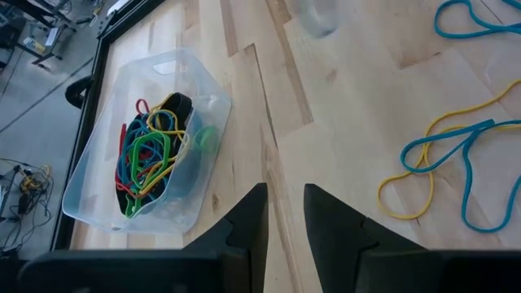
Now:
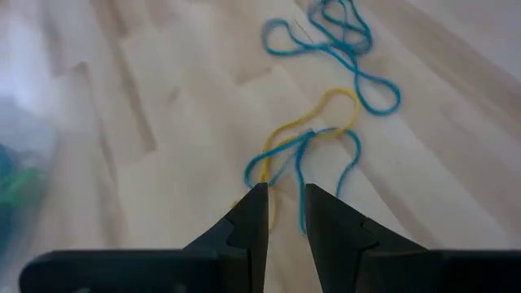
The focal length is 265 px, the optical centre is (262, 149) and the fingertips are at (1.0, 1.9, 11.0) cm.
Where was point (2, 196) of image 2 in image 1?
[196, 146]
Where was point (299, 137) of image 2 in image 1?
[471, 127]
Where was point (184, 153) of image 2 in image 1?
[340, 129]
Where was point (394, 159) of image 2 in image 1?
out of view
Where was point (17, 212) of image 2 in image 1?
[204, 157]
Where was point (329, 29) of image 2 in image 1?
out of view
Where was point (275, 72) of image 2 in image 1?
[447, 57]
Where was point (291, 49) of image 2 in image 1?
[471, 31]
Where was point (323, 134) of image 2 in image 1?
[505, 126]
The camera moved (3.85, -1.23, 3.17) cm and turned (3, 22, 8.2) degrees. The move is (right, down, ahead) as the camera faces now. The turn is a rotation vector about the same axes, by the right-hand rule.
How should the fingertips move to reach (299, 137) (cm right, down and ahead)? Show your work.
Same point in image 1: (471, 127)
Lens distortion: small, but the parallax is too slight for a reliable depth
Depth ≈ 20.2 cm
Right of the camera = (x - centre x) × depth / focal length = (299 - 262) × 20.2 / 265 = 2.8 cm
Down from the camera = (y - centre y) × depth / focal length = (137 - 149) × 20.2 / 265 = -0.9 cm
From the fingertips = (right, down, depth) - fingertips = (2.8, -0.9, 20.2) - (1.0, 1.9, 11.0) = (1.8, -2.8, 9.2) cm
Between the fingers? no
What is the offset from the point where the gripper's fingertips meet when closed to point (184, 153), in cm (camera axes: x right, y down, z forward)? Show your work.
Same point in image 1: (340, 129)
Lens distortion: small
With the camera's turn undone = (340, 129) rotated by (-3, -22, -8.2) degrees = (234, 140)
Disparity in x = 234 - 184 = 50 px
Pixels from centre = 234 - 262 = -28 px
Depth = (focal length × move right - pixels from centre × move ahead) / disparity = (265 × 3.85 - (-28) × 3.17) / 50 = (1020.25 - (-88.76)) / 50 = 1109.01 / 50 = 22.2 cm
Right of the camera = (x - centre x) × depth / focal length = (184 - 262) × 22.2 / 265 = -6.5 cm
Down from the camera = (y - centre y) × depth / focal length = (153 - 149) × 22.2 / 265 = 0.3 cm
From the fingertips = (right, down, depth) - fingertips = (-6.5, 0.3, 22.2) - (1.0, 1.9, 11.0) = (-7.5, -1.6, 11.2) cm
Between the fingers? no
